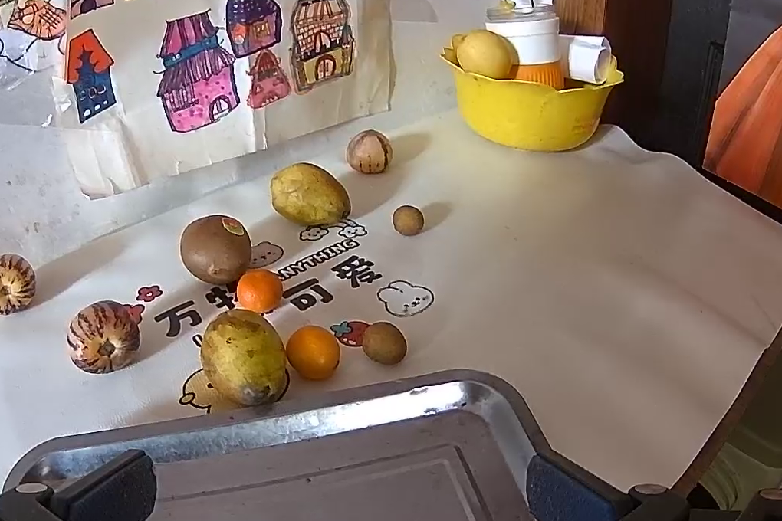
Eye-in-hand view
Q1. If the image is rotated 180 degrees, which side of the orange fruit at pixel (310, 347) does the pale round fruit at pixel (485, 54) end up on: left or right?
A1. left

Q2. If a cloth were dragged sideways across the view toward the left, which would be the final one it met, the brown fruit at pixel (217, 250) or the pale round fruit at pixel (485, 54)?
A2. the brown fruit

Q3. Would the yellow bowl at pixel (510, 113) sit on the right once the photo is rotated through 180 degrees?
A3. no

